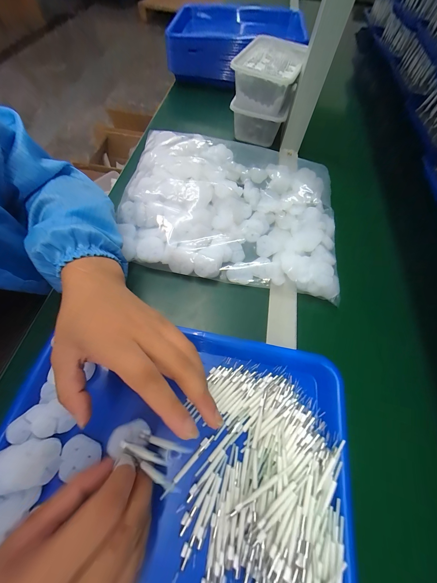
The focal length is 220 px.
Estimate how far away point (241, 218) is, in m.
0.326
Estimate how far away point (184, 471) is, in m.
0.216
